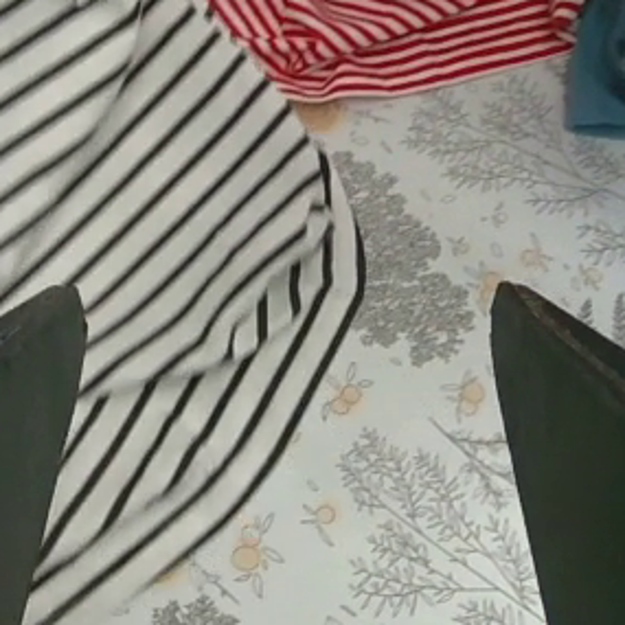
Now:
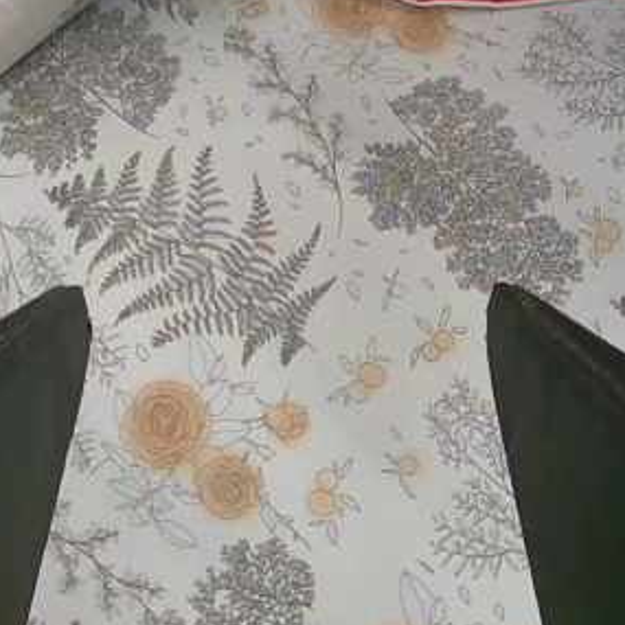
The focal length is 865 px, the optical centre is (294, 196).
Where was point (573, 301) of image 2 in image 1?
[467, 348]
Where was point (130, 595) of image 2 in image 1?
out of view
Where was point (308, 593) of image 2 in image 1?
out of view
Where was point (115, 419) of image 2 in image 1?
hidden
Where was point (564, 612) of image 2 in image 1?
on the gripper
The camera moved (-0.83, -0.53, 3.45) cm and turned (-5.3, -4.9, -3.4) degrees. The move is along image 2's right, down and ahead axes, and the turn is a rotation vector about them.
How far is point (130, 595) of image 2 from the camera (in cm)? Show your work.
In image 1: out of view, so can't triangulate
Depth by eye ~ 37.8 cm
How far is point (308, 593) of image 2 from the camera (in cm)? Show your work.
In image 1: out of view, so can't triangulate
Depth by eye ~ 37.0 cm
